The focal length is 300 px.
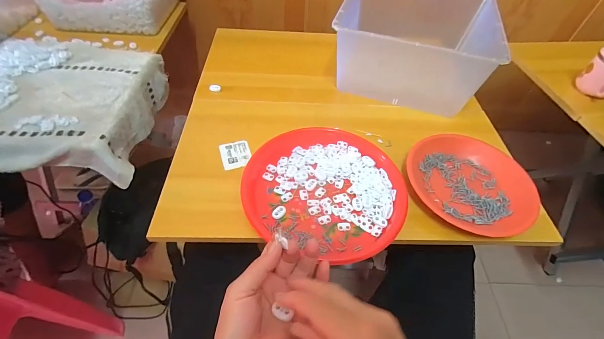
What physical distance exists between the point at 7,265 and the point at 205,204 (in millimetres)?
328

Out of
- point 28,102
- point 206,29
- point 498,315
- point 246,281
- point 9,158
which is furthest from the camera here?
point 206,29

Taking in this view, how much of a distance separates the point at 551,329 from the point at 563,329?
30 millimetres

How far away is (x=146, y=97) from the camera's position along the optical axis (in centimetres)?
62.3

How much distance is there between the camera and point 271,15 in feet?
3.005

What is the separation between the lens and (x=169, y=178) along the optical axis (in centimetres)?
46.8

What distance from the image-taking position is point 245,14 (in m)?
0.904

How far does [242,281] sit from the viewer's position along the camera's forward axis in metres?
0.268

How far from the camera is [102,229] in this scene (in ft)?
2.119

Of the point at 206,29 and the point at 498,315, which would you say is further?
the point at 206,29

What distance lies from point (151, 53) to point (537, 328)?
123.6 centimetres

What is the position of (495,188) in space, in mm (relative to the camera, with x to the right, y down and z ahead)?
(312, 31, 479)

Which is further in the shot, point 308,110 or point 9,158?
point 308,110

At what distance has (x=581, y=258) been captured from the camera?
982 mm

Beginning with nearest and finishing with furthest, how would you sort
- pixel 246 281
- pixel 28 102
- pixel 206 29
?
pixel 246 281 < pixel 28 102 < pixel 206 29

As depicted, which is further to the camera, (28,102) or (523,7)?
(523,7)

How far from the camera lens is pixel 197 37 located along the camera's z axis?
970 millimetres

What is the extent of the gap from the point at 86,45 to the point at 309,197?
60.6 centimetres

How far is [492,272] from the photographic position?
88.4 cm

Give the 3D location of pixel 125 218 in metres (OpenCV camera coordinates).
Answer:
(-0.388, 0.108, 0.652)

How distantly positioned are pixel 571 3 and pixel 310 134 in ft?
3.069

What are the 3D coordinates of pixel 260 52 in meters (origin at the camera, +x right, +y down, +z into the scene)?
(-0.089, -0.249, 0.631)

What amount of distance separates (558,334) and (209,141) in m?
1.058
